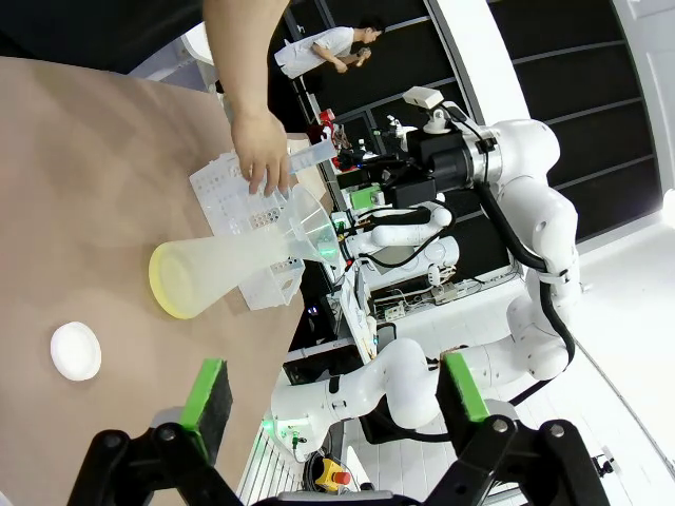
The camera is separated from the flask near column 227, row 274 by 0.434 metres.
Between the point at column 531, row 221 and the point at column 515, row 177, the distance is 0.076 metres.
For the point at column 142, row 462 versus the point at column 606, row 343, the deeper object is the point at column 606, row 343.
